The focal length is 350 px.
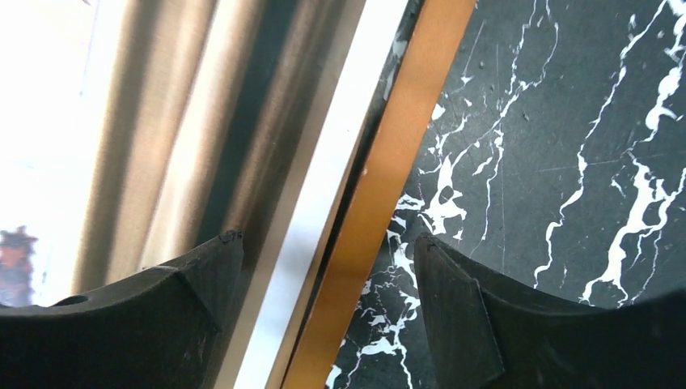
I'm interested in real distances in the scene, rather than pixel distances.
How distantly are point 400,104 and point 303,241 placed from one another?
3.24 inches

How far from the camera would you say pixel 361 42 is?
0.522 feet

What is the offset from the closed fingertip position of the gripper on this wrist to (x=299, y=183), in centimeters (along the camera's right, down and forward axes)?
(-1.4, -2.5, 2.6)

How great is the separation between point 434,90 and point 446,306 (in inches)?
3.58

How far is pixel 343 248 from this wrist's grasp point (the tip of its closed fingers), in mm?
21

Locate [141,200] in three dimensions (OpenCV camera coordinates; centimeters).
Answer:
(-10.2, 0.1, 17.6)

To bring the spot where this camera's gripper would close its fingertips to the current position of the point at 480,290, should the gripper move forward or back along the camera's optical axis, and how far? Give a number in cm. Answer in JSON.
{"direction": "back", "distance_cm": 6.6}

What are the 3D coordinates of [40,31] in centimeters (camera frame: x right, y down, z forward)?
(-14.0, -7.7, 16.0)

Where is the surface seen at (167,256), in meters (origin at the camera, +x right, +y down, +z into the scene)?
(-0.092, 0.030, 0.182)

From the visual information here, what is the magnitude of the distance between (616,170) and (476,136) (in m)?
0.073

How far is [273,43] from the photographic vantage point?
0.161 metres

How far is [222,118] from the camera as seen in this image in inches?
6.62

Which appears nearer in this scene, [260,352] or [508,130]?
[508,130]

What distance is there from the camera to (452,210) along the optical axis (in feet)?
0.587

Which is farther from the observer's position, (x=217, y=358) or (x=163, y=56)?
(x=217, y=358)

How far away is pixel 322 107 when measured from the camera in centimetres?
16.7

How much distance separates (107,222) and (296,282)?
102 mm

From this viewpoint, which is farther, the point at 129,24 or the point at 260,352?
the point at 260,352

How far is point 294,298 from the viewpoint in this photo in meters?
0.186

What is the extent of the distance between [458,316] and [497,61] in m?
0.125

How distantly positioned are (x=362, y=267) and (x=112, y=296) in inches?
4.35

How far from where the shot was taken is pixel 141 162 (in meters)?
0.172

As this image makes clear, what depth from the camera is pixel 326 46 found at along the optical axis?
6.34 inches

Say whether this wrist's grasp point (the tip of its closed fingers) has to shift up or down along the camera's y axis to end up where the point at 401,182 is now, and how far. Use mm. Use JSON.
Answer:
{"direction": "up", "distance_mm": 25}

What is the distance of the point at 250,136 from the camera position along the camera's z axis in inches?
6.72
